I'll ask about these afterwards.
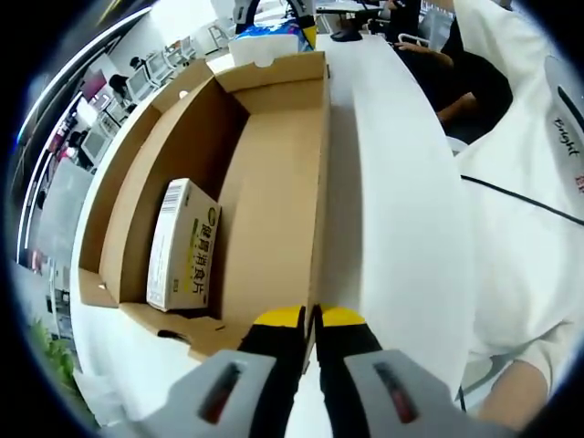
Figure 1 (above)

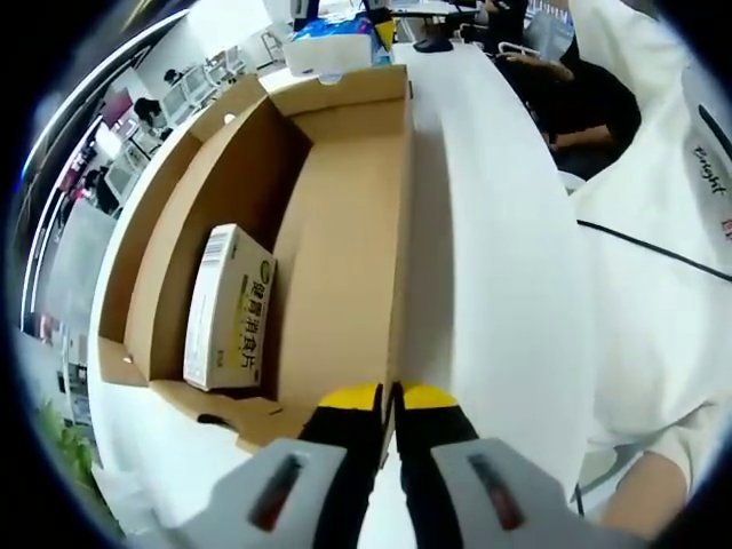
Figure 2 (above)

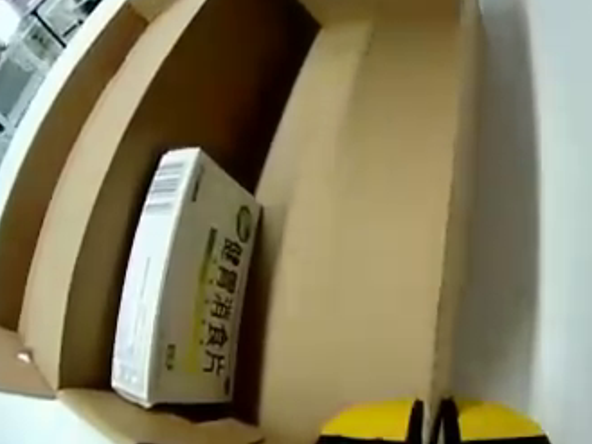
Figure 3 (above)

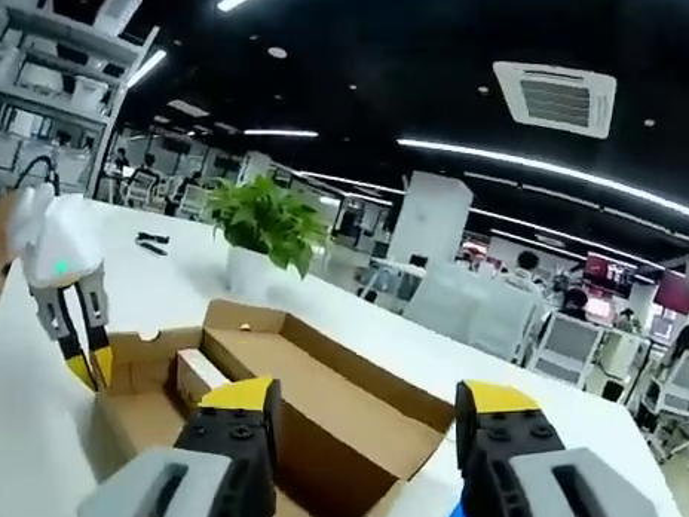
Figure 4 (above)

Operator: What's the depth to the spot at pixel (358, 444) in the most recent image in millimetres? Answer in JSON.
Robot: {"estimate_mm": 241}
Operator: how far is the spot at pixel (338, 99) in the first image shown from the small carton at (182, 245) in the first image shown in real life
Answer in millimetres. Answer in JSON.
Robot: {"estimate_mm": 284}
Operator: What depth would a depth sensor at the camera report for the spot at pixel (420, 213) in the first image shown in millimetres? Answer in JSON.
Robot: {"estimate_mm": 173}
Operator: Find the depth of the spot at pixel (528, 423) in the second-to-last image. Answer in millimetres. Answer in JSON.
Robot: {"estimate_mm": 70}
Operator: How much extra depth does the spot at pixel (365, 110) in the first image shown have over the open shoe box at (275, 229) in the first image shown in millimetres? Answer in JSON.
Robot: {"estimate_mm": 47}
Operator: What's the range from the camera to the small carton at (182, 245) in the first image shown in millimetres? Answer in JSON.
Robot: {"estimate_mm": 143}
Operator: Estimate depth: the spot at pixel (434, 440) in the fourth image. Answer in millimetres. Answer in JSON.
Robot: {"estimate_mm": 301}
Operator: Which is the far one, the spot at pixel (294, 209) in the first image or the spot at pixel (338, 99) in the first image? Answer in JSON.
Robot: {"estimate": "spot at pixel (338, 99) in the first image"}
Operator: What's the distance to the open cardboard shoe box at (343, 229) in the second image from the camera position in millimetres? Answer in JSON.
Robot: {"estimate_mm": 206}
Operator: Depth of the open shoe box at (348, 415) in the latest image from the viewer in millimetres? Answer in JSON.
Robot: {"estimate_mm": 300}
